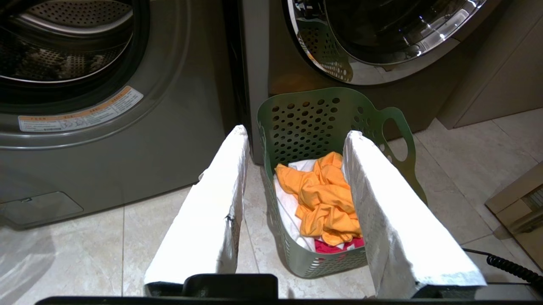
Operator: What's nearer the camera in this picture, the spot at pixel (57,102) or the spot at pixel (349,267)?
Robot: the spot at pixel (57,102)
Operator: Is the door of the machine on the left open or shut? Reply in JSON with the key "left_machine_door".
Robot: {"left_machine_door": "open"}
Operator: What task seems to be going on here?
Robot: Moving clothes between basket and washer
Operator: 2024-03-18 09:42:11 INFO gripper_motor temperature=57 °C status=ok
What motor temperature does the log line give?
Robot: 57 °C
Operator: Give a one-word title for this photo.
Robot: Laundry
